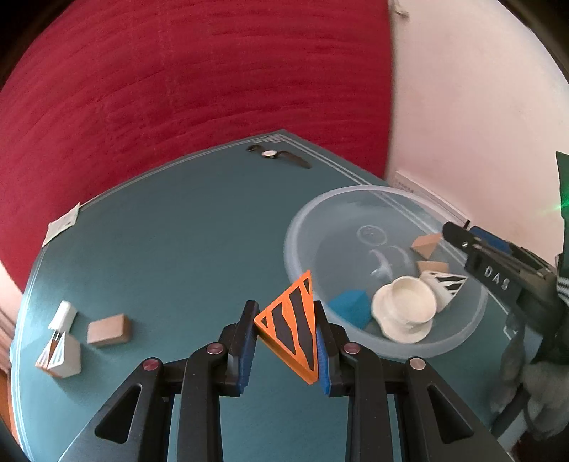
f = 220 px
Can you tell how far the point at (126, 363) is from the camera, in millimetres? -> Approximately 152 mm
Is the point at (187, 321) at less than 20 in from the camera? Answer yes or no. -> Yes
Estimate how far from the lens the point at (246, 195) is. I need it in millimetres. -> Approximately 334 mm
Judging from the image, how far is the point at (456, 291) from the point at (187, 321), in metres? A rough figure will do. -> Approximately 0.26 m
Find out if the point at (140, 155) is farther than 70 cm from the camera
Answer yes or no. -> No
